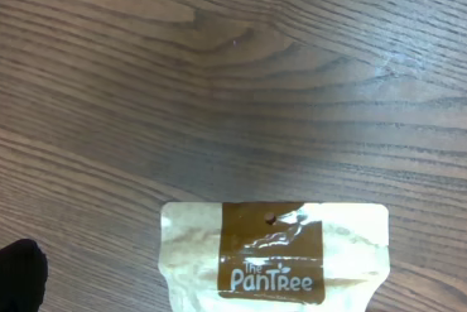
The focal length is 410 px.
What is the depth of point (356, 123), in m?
0.271
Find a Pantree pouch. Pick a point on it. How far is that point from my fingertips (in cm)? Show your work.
Where the fingertips would meet: pixel (251, 263), depth ≈ 9.5 cm
Pantree pouch: pixel (274, 267), depth ≈ 27.2 cm
Ahead = object depth − fingertip depth = 27.2 − 9.5 = 17.7 cm
Right of the fingertips ≈ 1.3 cm
Down from the fingertips ≈ 6.5 cm
Straight-line distance = √(ahead² + right² + down²) = √(17.7² + 1.3² + 6.5²) = 18.9 cm
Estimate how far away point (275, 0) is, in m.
0.261
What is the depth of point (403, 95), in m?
0.264
